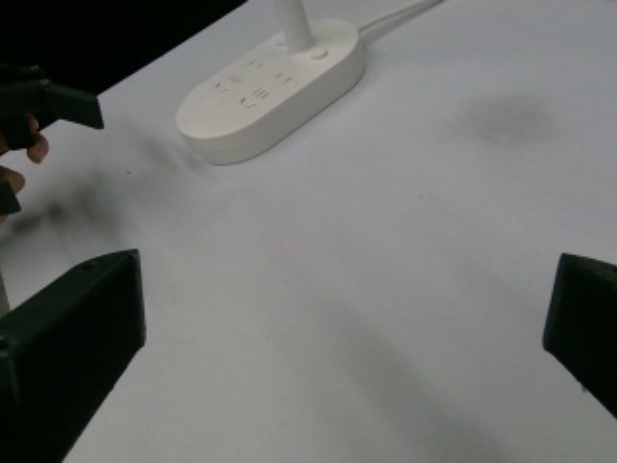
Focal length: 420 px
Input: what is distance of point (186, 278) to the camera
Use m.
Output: 0.281 m.
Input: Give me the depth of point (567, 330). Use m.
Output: 0.087 m.
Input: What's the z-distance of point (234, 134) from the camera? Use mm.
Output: 319 mm.
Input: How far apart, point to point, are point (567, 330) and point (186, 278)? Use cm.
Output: 23.7 cm.
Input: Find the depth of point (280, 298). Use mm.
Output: 250 mm.
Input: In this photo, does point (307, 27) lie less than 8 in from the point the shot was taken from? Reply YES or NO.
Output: NO.
